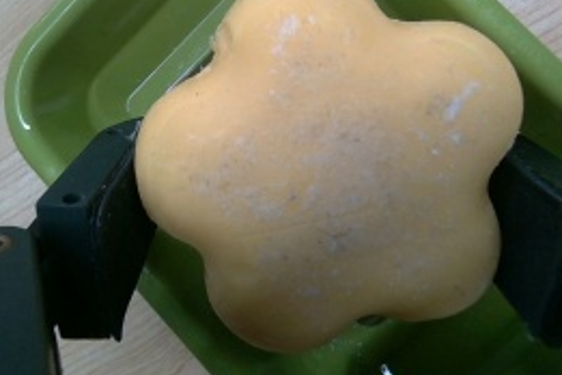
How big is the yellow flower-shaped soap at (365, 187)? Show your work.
Actual span ≈ 6.0 cm
Opposite edges: (161, 101), (498, 244)
Span in pixels = √((498 − 161)² + (244 − 101)²) = 366 px
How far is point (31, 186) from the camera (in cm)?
14.2
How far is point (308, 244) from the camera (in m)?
0.071
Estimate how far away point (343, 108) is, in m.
0.068
